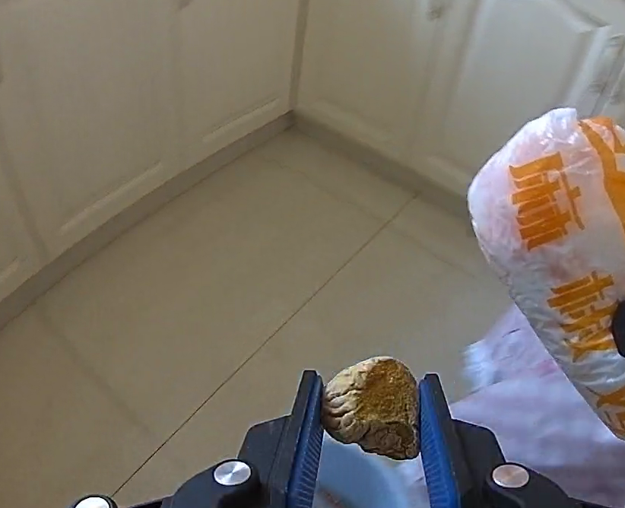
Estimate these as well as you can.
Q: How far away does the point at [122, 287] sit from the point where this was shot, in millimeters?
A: Maybe 1031 mm.
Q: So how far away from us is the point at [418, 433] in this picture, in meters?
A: 0.101 m from the camera.
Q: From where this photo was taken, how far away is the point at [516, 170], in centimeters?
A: 11.5 cm.
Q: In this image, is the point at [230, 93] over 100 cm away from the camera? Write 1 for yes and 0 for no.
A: 1
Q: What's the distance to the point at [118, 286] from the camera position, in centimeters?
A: Approximately 103.2 cm.
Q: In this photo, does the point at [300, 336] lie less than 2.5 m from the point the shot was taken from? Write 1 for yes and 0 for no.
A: 1
